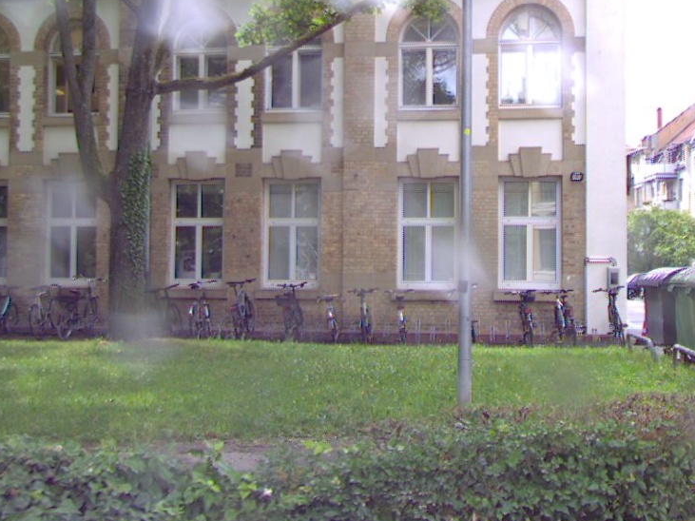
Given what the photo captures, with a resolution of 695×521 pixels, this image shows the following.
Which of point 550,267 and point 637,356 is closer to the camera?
point 637,356

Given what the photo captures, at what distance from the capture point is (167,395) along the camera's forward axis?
8.42 meters

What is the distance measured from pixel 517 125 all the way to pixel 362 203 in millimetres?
3560

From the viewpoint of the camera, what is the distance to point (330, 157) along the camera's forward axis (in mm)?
19827

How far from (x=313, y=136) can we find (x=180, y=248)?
6.06 metres

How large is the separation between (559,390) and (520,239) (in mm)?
10850

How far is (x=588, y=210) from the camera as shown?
19045 mm

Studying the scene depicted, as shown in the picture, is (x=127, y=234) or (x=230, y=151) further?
(x=230, y=151)

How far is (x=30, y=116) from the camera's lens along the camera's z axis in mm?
20630

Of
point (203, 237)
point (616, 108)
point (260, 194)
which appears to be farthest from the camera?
point (203, 237)

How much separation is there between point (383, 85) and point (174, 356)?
9723 mm

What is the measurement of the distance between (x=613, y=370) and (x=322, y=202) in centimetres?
1008

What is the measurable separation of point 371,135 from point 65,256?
727cm

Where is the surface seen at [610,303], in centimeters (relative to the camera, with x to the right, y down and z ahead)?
(520, 82, 1861)

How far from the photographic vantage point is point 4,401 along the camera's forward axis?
8207 mm

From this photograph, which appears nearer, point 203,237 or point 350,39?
point 350,39

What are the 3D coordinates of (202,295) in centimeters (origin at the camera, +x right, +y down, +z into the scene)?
(-307, 71, 1993)

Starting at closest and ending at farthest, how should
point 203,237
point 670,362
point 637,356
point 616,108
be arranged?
point 670,362 < point 637,356 < point 616,108 < point 203,237

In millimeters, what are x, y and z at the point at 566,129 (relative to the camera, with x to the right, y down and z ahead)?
(4486, -2580, 19198)

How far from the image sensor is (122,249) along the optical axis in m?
14.4

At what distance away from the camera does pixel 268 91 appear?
2428 cm

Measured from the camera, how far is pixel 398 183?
1996cm

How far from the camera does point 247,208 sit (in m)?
20.1
